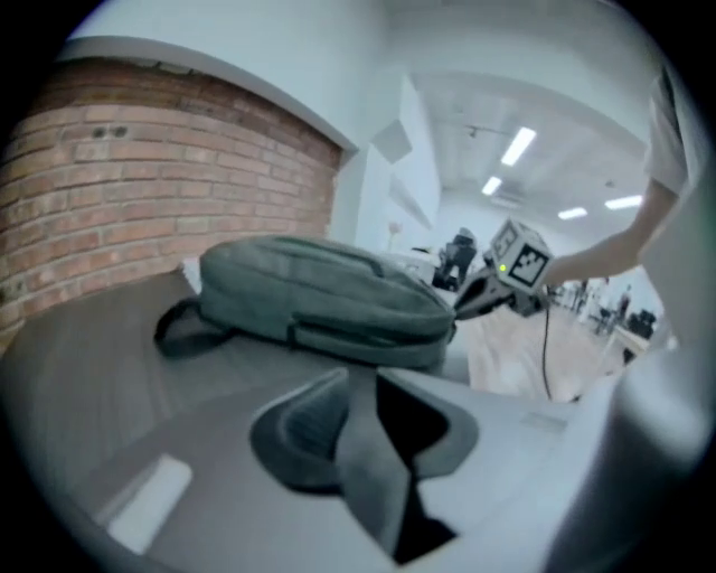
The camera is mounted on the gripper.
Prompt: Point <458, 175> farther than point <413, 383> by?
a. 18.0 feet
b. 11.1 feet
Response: b

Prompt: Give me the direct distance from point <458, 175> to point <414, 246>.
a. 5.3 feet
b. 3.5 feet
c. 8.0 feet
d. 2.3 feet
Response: c

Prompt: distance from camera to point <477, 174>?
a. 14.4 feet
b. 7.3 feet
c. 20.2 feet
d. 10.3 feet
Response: d

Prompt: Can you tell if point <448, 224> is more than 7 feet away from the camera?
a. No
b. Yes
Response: b

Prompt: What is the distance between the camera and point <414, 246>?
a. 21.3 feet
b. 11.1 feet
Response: b

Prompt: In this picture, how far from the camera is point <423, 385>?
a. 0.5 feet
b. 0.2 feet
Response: b

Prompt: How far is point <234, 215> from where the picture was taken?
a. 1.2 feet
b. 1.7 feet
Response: b

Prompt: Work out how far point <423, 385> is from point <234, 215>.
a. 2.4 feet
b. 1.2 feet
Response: a

